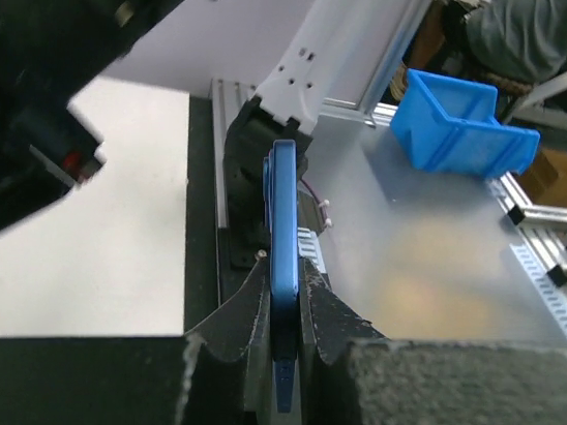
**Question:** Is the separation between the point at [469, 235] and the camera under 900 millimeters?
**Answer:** Yes.

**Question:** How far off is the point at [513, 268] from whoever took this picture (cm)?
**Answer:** About 61.2 centimeters.

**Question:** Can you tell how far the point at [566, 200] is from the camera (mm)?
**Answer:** About 2359 millimeters.

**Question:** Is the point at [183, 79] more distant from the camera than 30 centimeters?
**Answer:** Yes.

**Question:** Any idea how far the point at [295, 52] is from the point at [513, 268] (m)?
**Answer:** About 0.468 meters.

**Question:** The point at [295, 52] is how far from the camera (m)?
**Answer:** About 0.407 meters.

